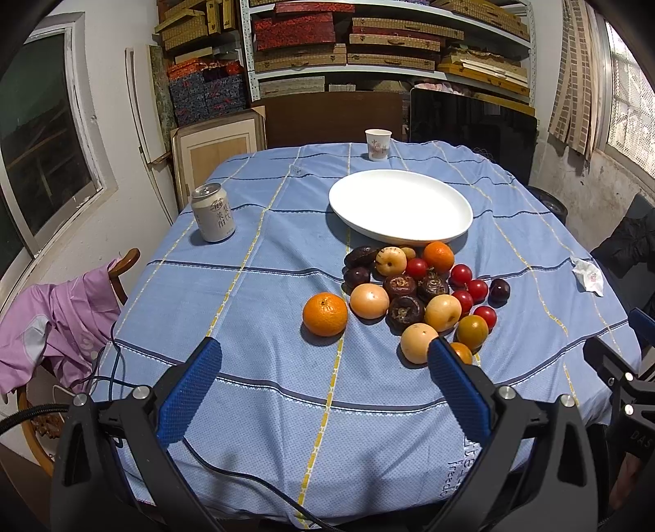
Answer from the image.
1. Edge to edge, how wide is the orange at 326,311? Use inches.
Roughly 1.8 in
2. distance from the orange at 326,311 to the white plate at 389,206? Use inches.
Roughly 11.1 in
3. Length of the straight line joining the paper cup at 378,139 and the pale yellow round fruit at 444,309? Use inches.
Roughly 20.6 in
